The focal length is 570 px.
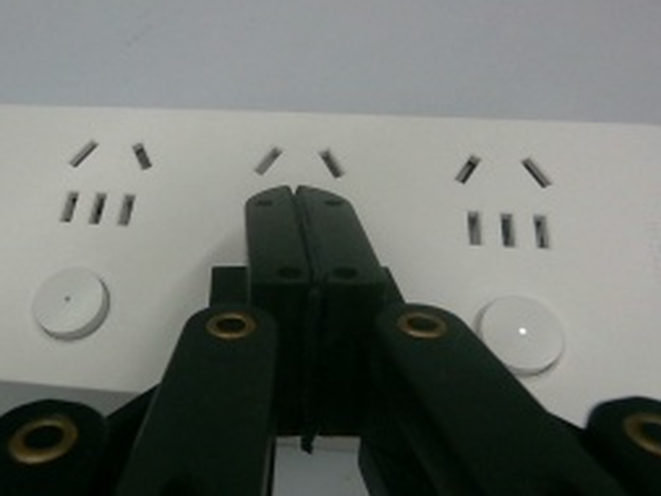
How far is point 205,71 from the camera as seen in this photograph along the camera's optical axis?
6.95 inches

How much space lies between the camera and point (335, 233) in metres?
0.094

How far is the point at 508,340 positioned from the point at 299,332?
4.2 centimetres

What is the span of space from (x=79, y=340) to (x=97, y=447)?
0.164 ft

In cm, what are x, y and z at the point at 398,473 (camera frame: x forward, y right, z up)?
(7.6, 0.9, -3.0)

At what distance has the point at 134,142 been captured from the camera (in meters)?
0.125

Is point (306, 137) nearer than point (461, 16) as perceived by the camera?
Yes

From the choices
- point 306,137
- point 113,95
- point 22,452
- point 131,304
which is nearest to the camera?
point 22,452

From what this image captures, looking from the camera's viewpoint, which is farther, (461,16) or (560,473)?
(461,16)

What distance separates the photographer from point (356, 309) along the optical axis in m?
0.084

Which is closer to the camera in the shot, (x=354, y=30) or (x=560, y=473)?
(x=560, y=473)

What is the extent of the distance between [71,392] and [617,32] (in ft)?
0.614

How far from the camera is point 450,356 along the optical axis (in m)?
0.074

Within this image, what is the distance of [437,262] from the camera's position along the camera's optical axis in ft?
0.372

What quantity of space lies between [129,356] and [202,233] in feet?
0.094

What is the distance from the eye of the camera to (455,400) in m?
0.066

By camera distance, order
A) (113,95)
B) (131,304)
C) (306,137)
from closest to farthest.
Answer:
(131,304) < (306,137) < (113,95)

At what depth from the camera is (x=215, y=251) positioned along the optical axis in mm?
112

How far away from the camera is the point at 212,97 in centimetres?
17.2

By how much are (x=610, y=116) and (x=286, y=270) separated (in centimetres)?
12.8

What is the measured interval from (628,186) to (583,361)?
0.040m

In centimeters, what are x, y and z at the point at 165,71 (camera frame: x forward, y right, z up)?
(17.6, -5.2, 5.6)

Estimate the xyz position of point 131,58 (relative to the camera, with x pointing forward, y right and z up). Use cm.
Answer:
(17.9, -6.4, 6.1)
